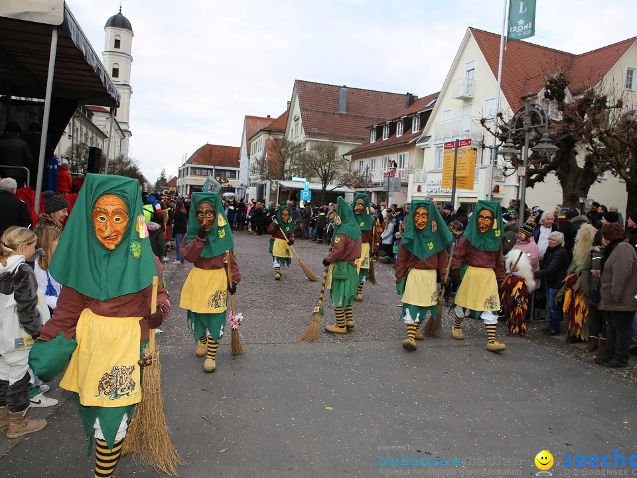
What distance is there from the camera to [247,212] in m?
29.6

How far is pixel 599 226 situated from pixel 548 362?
12.4ft

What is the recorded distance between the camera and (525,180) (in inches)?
442

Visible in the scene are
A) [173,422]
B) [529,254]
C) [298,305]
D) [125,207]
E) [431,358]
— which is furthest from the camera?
[298,305]

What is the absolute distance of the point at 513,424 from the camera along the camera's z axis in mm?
4488

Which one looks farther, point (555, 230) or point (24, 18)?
point (555, 230)

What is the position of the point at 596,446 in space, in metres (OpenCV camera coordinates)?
(2.38, 1.78, 4.14)

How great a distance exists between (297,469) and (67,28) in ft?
19.4

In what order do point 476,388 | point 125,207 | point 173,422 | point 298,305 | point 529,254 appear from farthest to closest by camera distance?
point 298,305 → point 529,254 → point 476,388 → point 173,422 → point 125,207

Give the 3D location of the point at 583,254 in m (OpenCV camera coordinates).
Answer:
(3.95, 0.23, 7.20)

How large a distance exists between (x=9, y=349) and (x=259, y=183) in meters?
38.2

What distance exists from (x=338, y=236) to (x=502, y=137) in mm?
10499

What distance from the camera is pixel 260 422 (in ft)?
14.3

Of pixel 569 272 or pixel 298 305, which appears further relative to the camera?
pixel 298 305

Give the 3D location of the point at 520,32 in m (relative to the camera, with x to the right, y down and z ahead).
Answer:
(8.59, -8.78, 20.62)

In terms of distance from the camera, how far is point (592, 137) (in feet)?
47.1

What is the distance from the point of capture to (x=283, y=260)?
12.9m

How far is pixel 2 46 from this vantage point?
8.22 m

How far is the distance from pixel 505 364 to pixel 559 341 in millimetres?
1830

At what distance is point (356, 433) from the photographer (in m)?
4.22

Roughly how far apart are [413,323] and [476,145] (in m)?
23.7

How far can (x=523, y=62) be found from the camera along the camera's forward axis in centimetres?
2902

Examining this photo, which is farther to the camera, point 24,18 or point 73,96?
point 73,96
